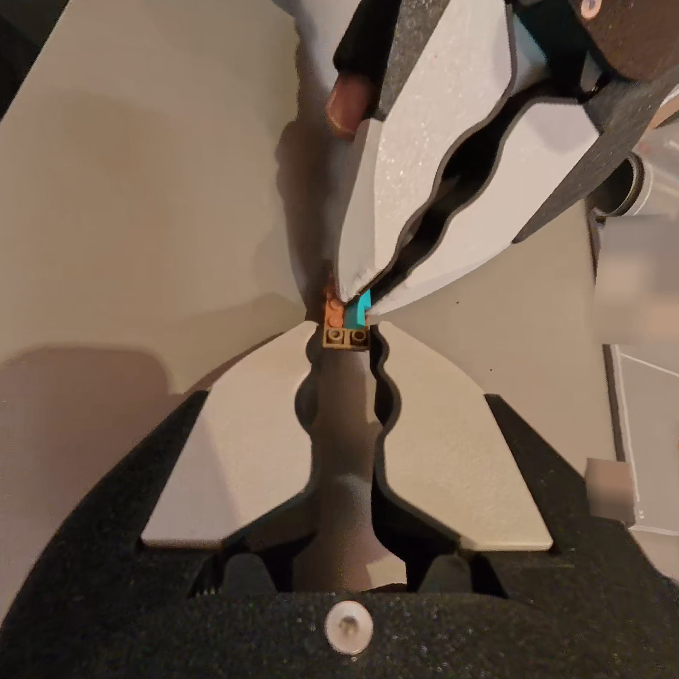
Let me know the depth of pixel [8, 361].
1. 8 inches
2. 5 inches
2.
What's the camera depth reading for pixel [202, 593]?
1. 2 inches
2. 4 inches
1.
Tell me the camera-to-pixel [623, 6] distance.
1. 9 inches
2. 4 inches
2.
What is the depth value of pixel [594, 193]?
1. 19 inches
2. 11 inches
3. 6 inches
2.
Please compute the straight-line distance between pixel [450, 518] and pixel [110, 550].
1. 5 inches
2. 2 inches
2.
